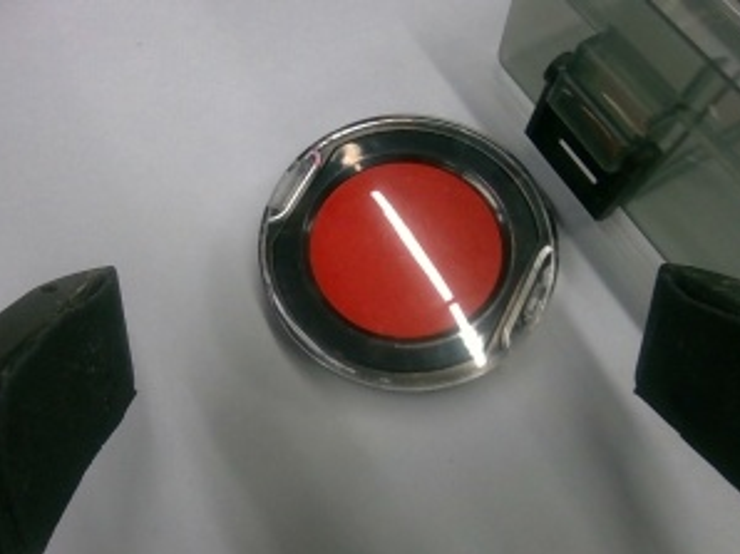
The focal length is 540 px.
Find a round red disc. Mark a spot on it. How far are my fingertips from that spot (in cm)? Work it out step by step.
Where the fingertips would meet: at (386, 339), depth ~ 11.2 cm
Round red disc: at (406, 237), depth ~ 11.1 cm
Forward = object depth - fingertip depth = 11.1 - 11.2 = -0.1 cm
Right of the fingertips ~ 0.4 cm
Down from the fingertips ~ -2.1 cm
Distance = sqrt(forward**2 + right**2 + down**2) = sqrt((-0.1)**2 + 0.4**2 + (-2.1)**2) = 2.1 cm
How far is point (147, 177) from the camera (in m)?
0.127
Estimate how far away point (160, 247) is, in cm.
12.1
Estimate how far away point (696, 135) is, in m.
0.086
